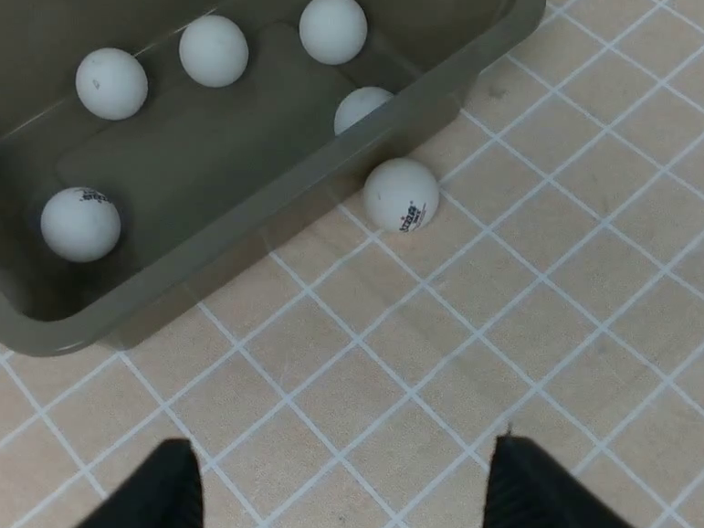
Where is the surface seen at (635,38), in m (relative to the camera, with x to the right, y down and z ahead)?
(0.171, -0.136, 0.514)

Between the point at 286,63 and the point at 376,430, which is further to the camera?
the point at 286,63

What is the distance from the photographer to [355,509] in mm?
383

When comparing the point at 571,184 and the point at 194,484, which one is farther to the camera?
the point at 571,184

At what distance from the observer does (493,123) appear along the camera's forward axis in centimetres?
48.7

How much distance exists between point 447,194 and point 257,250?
0.114m

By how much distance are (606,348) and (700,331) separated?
48 millimetres

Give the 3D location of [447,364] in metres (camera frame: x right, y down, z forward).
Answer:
(0.048, 0.051, 0.416)

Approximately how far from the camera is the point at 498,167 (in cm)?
47.2

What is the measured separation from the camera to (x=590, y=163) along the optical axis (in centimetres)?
47.1

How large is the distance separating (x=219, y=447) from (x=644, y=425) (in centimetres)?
20.5

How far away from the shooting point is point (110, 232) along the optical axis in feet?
1.407

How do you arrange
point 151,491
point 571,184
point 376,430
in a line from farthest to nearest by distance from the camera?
point 571,184, point 376,430, point 151,491

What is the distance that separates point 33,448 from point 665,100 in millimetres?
397

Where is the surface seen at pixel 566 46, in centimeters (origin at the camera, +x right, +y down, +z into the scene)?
(13.0, -13.2, 51.3)

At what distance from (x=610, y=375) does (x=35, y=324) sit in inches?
10.63

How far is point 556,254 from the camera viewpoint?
444 millimetres

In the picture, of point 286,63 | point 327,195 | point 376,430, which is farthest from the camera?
point 286,63

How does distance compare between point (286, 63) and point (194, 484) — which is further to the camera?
point (286, 63)

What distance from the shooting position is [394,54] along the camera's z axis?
509 mm

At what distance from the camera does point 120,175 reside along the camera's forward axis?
1.553ft

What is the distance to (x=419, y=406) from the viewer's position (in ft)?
1.331

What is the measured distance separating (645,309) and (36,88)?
14.30 inches
